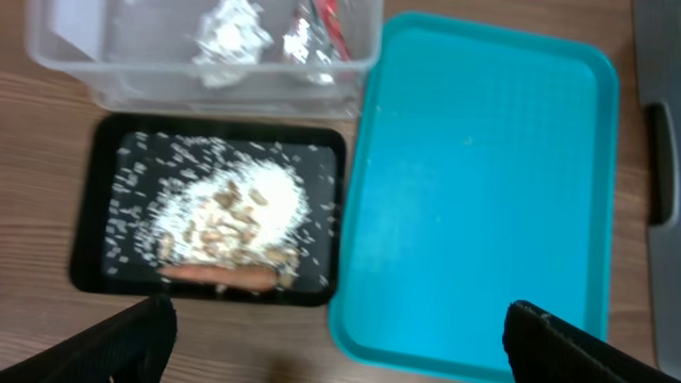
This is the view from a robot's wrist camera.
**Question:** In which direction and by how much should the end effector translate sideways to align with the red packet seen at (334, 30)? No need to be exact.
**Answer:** left by 0.01 m

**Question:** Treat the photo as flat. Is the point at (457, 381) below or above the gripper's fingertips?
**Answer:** below

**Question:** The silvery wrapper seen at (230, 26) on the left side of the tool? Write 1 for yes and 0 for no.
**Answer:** 1

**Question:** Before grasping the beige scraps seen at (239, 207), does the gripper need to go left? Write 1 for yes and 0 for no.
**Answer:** 1

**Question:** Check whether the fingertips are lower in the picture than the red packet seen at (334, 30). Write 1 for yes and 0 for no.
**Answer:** 1

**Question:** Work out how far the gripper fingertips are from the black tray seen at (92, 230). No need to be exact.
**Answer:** approx. 0.38 m

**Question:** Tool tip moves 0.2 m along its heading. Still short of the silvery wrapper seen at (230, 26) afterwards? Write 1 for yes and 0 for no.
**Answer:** 1

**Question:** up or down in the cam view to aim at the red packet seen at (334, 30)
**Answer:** up

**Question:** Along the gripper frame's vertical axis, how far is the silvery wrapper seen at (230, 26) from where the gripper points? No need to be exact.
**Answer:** up by 0.07 m

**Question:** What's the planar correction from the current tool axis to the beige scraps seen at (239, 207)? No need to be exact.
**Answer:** left by 0.11 m, down by 0.11 m

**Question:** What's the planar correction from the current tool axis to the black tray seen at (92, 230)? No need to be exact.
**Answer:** left by 0.26 m, down by 0.12 m

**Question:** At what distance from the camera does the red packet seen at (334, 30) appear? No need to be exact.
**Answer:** approx. 0.40 m

